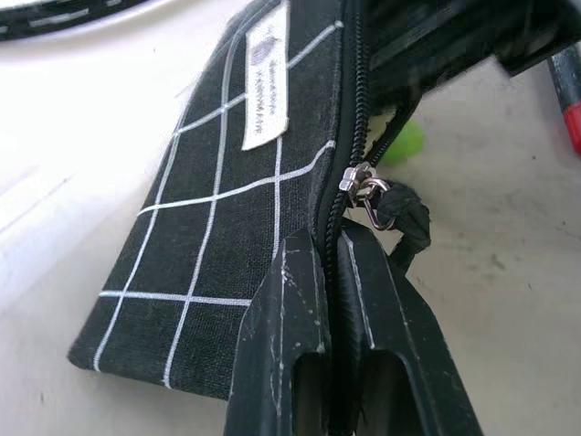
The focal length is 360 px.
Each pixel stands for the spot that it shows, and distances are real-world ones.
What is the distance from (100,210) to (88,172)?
2.9 cm

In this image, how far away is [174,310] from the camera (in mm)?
125

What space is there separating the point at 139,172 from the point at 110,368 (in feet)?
0.36

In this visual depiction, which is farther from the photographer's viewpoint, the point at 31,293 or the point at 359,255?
the point at 31,293

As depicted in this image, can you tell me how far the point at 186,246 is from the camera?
0.452ft

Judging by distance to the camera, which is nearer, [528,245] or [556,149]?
[528,245]

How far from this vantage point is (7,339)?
0.14 meters

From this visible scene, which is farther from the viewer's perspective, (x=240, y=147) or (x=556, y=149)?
(x=556, y=149)

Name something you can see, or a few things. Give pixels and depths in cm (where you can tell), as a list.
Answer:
- highlighter (406,143)
- grid pouch (227,207): 13.2 cm

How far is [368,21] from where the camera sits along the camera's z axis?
0.11 meters

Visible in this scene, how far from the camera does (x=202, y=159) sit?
15.9cm

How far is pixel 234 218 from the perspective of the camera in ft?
0.41

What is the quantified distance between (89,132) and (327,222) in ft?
0.64

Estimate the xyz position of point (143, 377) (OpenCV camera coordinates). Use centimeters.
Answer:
(-4.9, 5.3, 11.9)

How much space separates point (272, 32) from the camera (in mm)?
147

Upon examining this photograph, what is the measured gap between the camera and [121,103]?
230 mm

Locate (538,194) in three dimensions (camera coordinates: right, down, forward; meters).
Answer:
(0.131, -0.013, 0.188)

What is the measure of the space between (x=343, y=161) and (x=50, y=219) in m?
0.17
